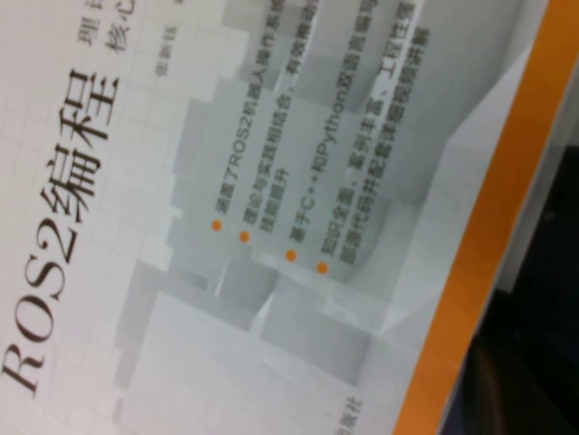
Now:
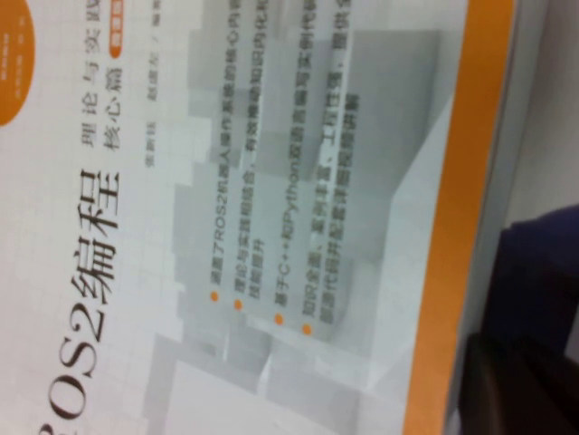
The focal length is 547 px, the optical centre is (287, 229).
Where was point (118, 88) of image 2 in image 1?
out of view
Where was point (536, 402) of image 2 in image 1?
on the gripper
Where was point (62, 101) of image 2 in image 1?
out of view
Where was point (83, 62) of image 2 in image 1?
out of view
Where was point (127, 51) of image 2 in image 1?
out of view
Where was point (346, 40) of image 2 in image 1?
out of view
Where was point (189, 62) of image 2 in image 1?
out of view
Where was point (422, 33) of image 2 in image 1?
out of view
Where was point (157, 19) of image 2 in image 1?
out of view
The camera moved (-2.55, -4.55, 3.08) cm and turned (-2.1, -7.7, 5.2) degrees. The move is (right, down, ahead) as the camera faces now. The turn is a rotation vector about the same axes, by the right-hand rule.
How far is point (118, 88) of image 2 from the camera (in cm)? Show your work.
Same point in image 1: out of view, so can't triangulate
Depth ≈ 14.8 cm
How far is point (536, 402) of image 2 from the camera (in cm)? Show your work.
Same point in image 1: it moves with the camera, so can't triangulate
Depth ≈ 8.7 cm
